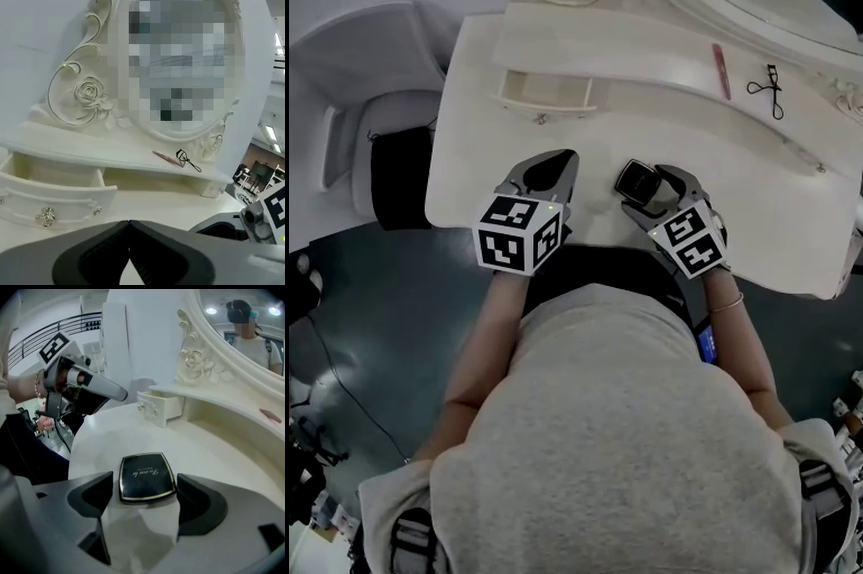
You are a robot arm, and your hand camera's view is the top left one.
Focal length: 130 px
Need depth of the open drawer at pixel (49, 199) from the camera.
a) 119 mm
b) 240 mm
a
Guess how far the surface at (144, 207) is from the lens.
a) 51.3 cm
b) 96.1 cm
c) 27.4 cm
c
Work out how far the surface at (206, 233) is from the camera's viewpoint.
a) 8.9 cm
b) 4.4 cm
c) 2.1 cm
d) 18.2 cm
d
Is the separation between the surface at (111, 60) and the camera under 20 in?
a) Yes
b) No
a
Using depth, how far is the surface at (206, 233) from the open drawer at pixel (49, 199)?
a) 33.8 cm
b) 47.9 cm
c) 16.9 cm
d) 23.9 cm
d
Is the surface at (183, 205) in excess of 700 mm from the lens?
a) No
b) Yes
a
